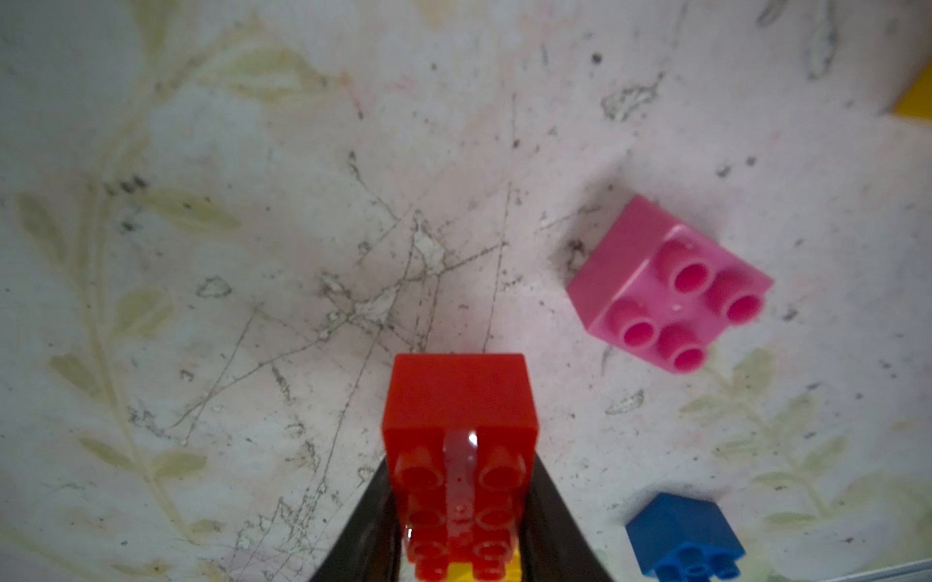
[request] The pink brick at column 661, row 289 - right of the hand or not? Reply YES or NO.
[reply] YES
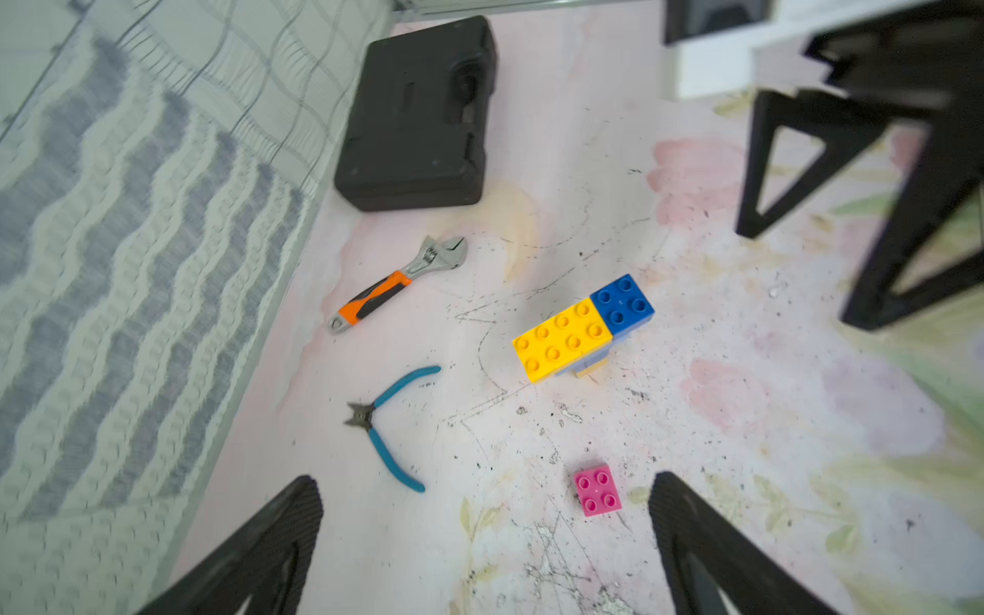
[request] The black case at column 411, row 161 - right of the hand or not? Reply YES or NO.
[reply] NO
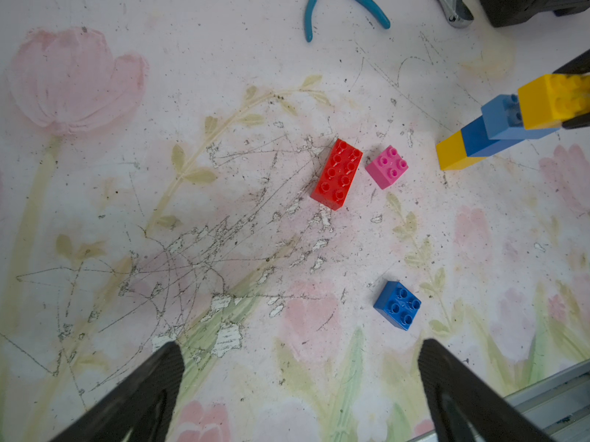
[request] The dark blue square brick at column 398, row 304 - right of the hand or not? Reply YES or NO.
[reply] YES
